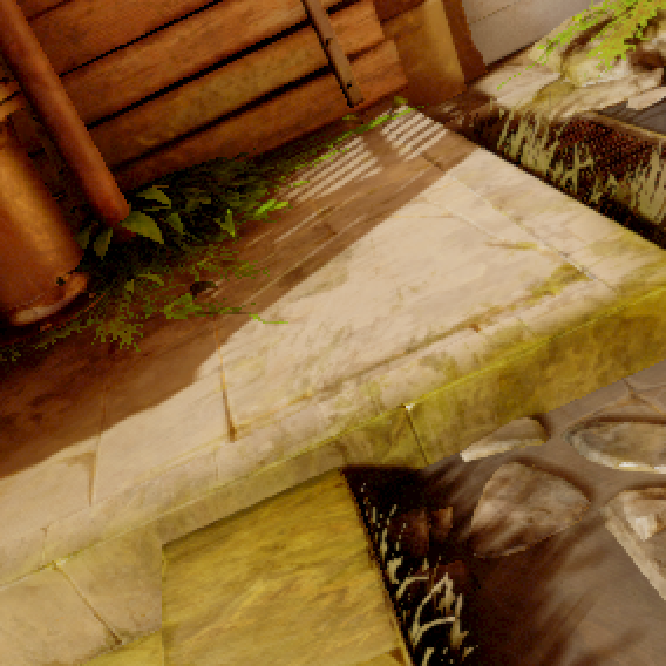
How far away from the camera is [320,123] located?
4.11 metres

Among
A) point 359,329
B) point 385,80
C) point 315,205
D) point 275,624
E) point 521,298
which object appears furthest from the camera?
point 385,80

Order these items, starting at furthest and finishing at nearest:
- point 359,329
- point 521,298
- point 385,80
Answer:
point 385,80 → point 359,329 → point 521,298

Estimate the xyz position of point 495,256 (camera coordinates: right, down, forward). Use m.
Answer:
(0.49, -0.23, 2.27)

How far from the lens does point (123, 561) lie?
72.9 inches

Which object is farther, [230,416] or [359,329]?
[359,329]

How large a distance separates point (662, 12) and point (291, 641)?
3.39 m

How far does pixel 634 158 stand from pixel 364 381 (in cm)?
157

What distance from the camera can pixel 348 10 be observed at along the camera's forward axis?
391cm

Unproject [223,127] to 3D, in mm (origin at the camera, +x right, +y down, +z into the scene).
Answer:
(-585, -1093, 3969)

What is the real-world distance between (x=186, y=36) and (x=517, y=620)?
10.7 ft

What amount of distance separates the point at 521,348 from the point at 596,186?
106cm

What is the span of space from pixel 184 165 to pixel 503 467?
2.78 metres

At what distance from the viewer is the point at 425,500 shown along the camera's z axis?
5.96ft

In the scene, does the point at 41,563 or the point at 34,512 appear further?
the point at 34,512

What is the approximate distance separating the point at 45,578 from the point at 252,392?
712 millimetres

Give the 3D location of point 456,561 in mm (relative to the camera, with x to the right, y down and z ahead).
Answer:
(262, 491, 1625)

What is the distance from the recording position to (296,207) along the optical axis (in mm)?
3298

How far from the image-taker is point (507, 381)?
1850 mm

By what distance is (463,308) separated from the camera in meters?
2.09

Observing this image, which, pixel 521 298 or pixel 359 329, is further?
pixel 359 329

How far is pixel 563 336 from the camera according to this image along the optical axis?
183 cm

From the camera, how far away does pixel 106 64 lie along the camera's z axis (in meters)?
3.68
